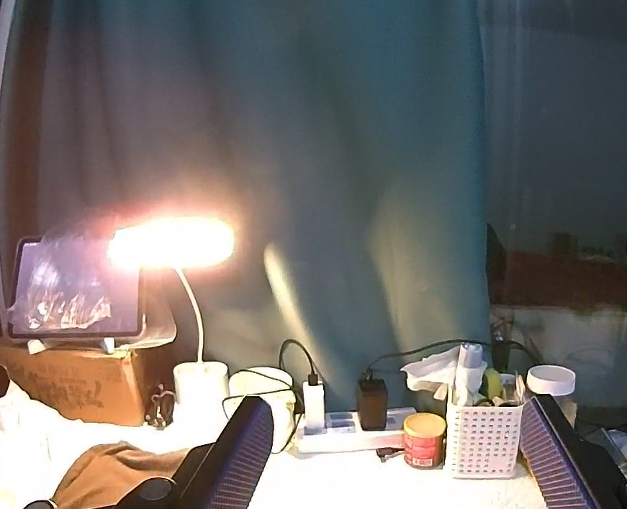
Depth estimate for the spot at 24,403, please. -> 542 millimetres
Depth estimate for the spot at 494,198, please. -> 578 millimetres
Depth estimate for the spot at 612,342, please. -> 574 millimetres
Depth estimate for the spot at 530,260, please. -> 585 millimetres
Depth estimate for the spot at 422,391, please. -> 592 millimetres
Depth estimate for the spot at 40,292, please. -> 544 millimetres
